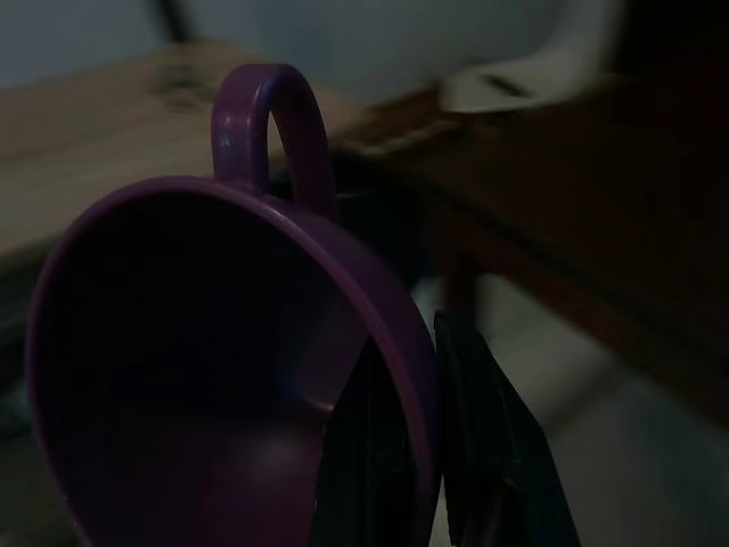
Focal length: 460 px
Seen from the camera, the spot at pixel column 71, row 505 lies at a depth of 9.5 centimetres.
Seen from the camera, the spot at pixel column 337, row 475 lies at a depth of 6.3 centimetres.
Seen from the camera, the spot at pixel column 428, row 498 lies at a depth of 6.7 centimetres.
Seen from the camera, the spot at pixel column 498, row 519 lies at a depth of 6.2 centimetres.
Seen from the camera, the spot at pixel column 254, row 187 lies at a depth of 7.9 centimetres.
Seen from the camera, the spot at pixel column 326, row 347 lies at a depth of 13.8 centimetres.
